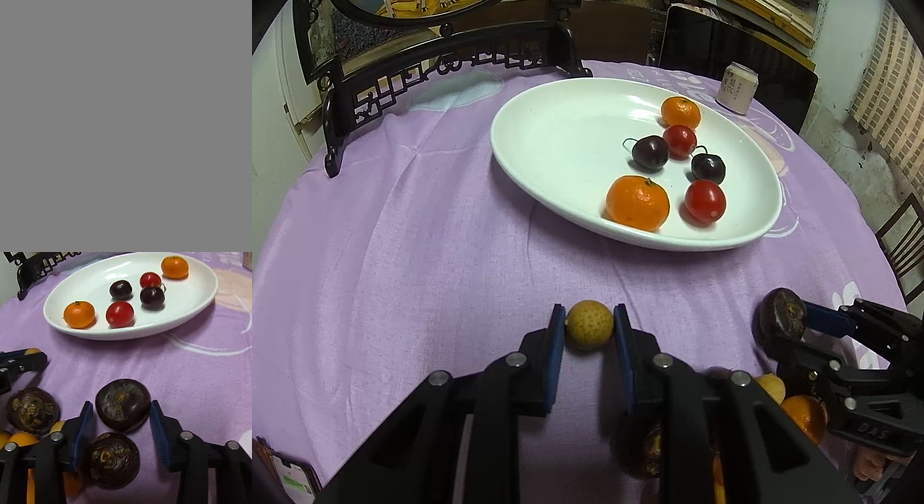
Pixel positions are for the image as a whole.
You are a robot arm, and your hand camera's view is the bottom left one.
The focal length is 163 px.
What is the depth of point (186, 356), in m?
0.150
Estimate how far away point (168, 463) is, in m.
0.066
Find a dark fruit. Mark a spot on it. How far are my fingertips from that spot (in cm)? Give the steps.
Where the fingertips would meet: pixel (123, 409), depth ≈ 12.9 cm
Dark fruit: pixel (123, 404), depth ≈ 11.4 cm
Ahead = object depth - fingertip depth = 11.4 - 12.9 = -1.5 cm
Right of the fingertips ≈ -0.1 cm
Down from the fingertips ≈ -0.8 cm
Distance = √(ahead² + right² + down²) = √((-1.5)² + (-0.1)² + (-0.8)²) = 1.7 cm
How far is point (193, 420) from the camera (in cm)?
11.3
